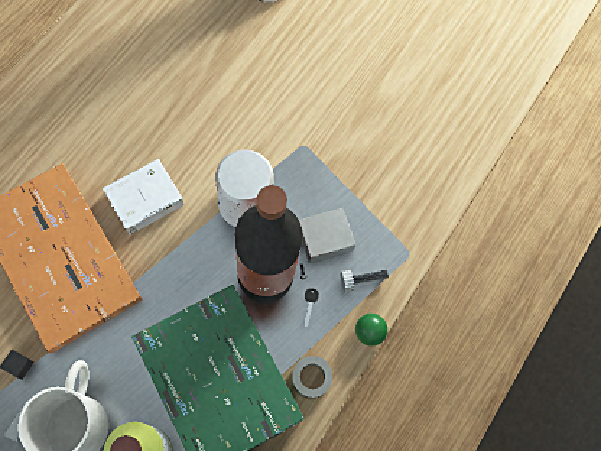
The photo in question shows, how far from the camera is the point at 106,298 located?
3.147ft

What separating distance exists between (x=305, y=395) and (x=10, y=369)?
14.50 inches

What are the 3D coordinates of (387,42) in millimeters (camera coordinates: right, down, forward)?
(135, -283, 1131)

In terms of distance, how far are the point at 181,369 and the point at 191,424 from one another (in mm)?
64

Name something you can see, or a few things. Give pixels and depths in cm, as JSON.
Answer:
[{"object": "can", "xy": [240, 182], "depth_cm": 92.5}, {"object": "block", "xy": [16, 364], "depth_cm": 92.2}, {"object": "mug", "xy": [64, 421], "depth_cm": 92.6}, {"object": "box", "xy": [57, 258], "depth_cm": 97.1}]

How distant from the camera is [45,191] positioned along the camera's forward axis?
99.8 cm

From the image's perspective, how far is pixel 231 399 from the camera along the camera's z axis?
2.874 ft

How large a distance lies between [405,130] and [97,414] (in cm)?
57.5

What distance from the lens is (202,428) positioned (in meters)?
0.864

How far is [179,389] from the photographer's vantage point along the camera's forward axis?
34.47 inches

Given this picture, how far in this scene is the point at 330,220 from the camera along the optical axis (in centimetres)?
100.4

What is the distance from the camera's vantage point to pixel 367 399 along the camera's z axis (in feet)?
5.661

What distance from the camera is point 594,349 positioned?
4.485 ft

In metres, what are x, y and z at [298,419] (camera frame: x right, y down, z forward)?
(-0.003, 0.228, 0.874)

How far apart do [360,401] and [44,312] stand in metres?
0.952
